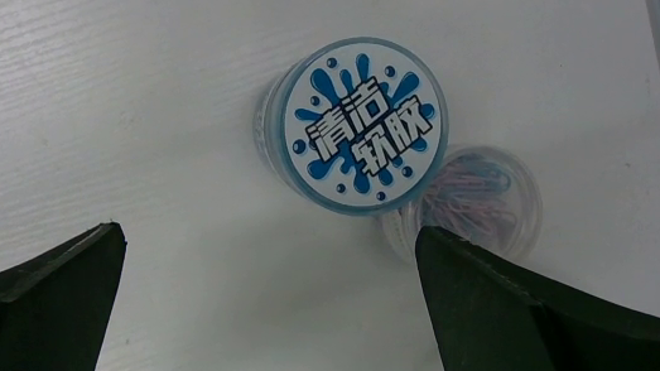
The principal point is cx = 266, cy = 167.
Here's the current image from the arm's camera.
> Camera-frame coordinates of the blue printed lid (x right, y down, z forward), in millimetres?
(34, -11, 177)
